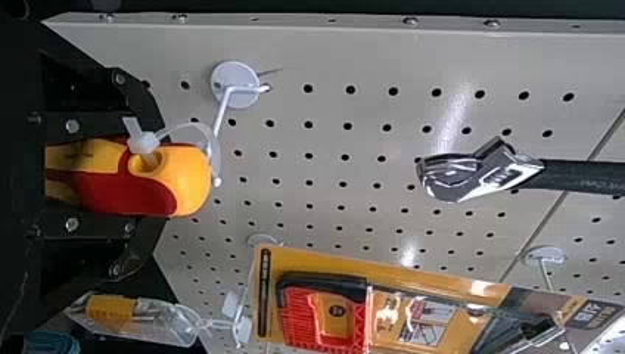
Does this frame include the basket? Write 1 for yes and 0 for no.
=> 0
I want to know how far the surface at 597,170 is from the camera. Answer in cm.
=> around 14.7 centimeters
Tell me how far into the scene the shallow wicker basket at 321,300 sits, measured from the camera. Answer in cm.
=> no shallow wicker basket in this image
Camera-wise, the surface at 232,205 or the surface at 451,96, which is closer?
=> the surface at 451,96
Do you see a white hook anywhere? Write 1 for yes and 0 for no.
=> 1
